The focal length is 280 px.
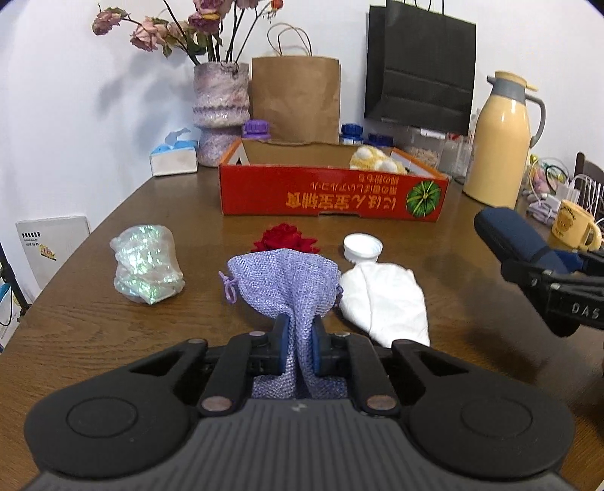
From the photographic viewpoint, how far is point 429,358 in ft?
0.268

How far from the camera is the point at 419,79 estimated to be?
1.713ft

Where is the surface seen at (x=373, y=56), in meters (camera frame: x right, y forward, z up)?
(0.177, 0.547, 0.473)

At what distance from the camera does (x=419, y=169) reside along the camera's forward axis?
44.8cm

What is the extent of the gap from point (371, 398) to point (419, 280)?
231 mm

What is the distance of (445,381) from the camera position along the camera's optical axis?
0.063 metres

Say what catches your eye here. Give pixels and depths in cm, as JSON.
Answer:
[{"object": "lilac drawstring pouch", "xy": [287, 279], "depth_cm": 17.2}, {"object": "white cloth", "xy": [384, 298], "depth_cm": 21.2}]

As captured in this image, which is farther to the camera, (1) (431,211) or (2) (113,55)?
(2) (113,55)

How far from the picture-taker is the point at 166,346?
0.178m

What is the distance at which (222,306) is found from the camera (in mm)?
221

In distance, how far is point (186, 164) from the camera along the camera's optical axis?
0.541 meters

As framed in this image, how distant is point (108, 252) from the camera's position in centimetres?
27.8

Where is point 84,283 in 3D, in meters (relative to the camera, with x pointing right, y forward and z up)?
(-0.222, 0.226, -0.033)

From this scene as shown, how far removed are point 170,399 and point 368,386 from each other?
0.050m

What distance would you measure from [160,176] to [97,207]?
37.9cm

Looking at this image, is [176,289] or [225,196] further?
[225,196]

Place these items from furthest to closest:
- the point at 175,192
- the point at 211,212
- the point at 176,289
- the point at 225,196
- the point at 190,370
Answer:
the point at 175,192
the point at 211,212
the point at 225,196
the point at 176,289
the point at 190,370

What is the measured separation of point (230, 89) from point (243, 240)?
14.90 inches
